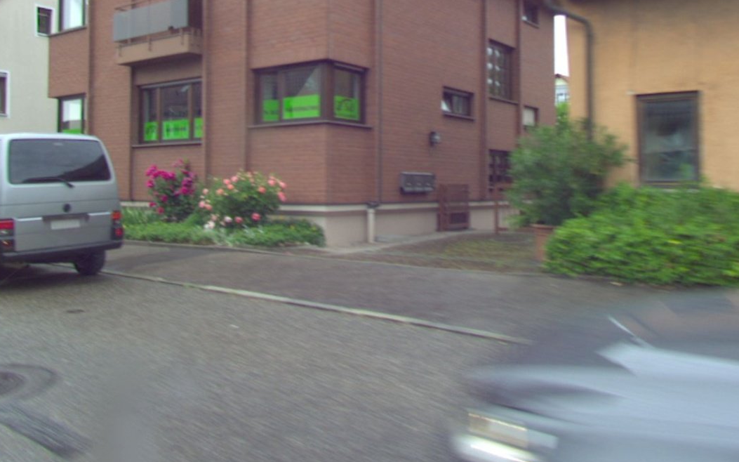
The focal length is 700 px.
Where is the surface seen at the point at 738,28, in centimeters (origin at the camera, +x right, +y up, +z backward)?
(465, 248, -875)

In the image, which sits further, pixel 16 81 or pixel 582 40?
pixel 16 81

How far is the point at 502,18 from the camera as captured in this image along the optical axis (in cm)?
1851

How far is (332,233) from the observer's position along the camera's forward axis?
1312 centimetres

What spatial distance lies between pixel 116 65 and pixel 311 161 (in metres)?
6.60

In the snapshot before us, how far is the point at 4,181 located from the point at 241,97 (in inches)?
247

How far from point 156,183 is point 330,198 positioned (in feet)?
16.0

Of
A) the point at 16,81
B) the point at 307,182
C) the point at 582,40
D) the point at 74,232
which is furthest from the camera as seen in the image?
the point at 16,81

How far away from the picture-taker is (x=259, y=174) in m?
13.7

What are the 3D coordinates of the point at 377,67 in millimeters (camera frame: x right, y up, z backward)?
(157, 3145, -13667)

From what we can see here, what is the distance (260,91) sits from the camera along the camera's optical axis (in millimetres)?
13877

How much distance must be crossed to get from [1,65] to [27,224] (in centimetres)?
1757

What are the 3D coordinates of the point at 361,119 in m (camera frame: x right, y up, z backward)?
(-0.16, 2.15, -13.76)

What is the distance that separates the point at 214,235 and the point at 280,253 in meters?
1.25

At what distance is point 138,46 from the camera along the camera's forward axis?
14941 millimetres

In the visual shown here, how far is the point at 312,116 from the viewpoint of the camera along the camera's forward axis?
1307 centimetres

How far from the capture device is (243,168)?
13.8m

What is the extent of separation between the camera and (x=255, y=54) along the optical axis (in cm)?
1359

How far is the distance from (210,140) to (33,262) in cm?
632

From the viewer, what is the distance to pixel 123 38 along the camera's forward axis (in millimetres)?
15456

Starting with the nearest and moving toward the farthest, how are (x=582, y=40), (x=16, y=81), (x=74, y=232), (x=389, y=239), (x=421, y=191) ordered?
(x=74, y=232) → (x=582, y=40) → (x=389, y=239) → (x=421, y=191) → (x=16, y=81)

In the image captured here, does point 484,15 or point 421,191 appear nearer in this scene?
point 421,191

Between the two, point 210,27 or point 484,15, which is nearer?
point 210,27
